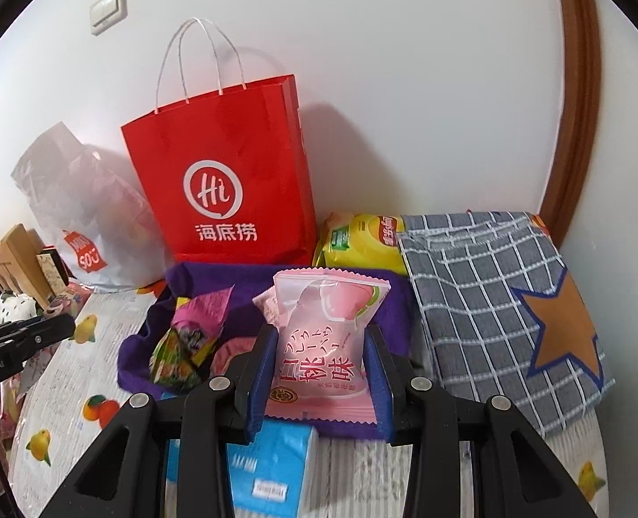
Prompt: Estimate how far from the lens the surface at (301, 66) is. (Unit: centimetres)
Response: 31.6

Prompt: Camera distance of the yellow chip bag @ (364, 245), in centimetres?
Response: 38.5

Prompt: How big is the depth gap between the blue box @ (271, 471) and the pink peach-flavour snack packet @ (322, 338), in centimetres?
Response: 6.1

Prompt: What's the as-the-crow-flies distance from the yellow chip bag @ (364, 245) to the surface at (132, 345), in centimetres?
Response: 34.8

